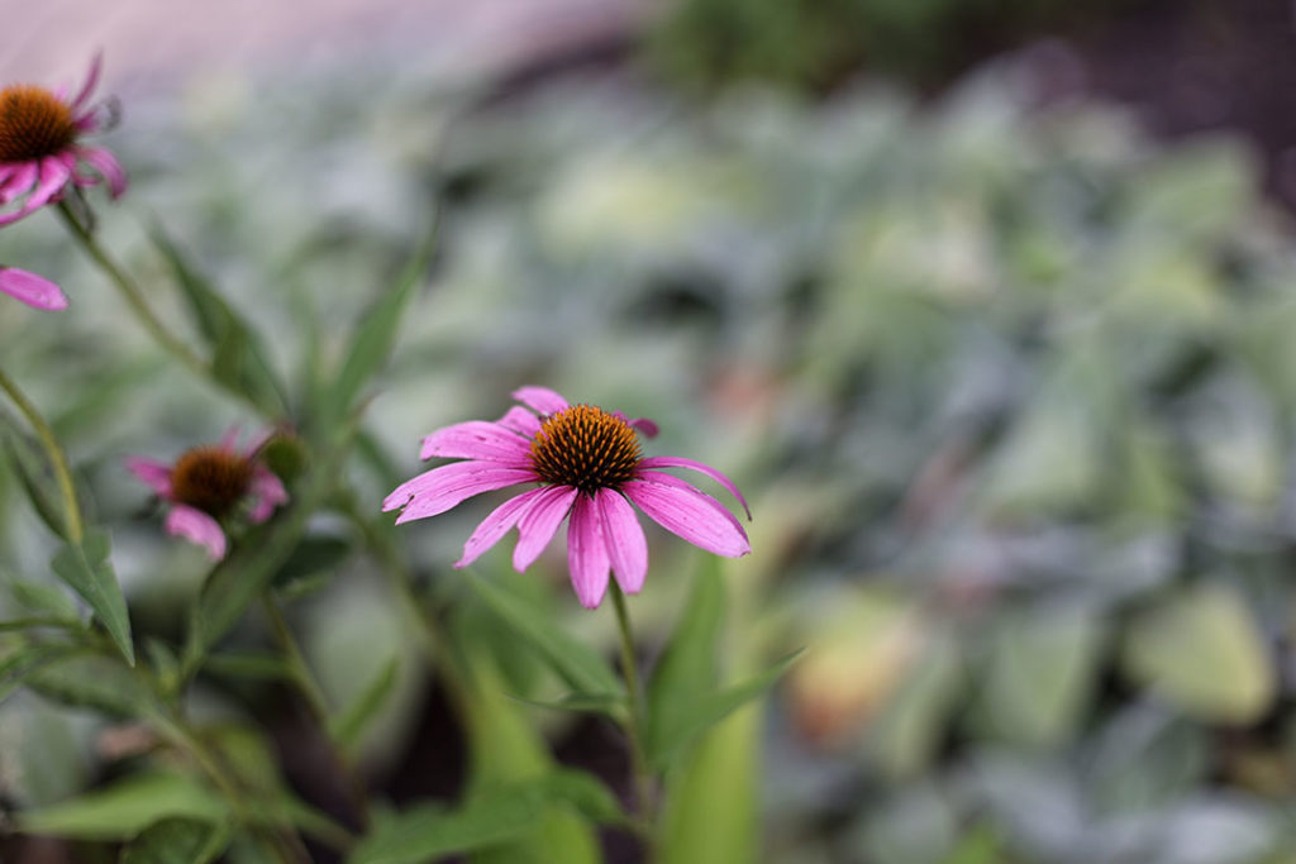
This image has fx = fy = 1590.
Q: What is the direct line distance between the flower disc florets near (586, 449) and the pink petal near (449, 487)?
A: Straight line: 35 mm.
Q: What is the direct line distance between the green leaf near (124, 810) and the spot at (587, 481)?
A: Straight line: 209 mm.
Q: What is the direct line distance between the thin plant stem near (635, 714) and the pink coneflower near (570, 486)?
A: Straight line: 69 mm.
Q: What is the direct line distance between the spot at (618, 567) and the spot at (263, 554)?
A: Straight line: 125 mm.
Q: what is distance of the thin plant stem near (635, 714) to the camera
A: I'd estimate 406 mm.
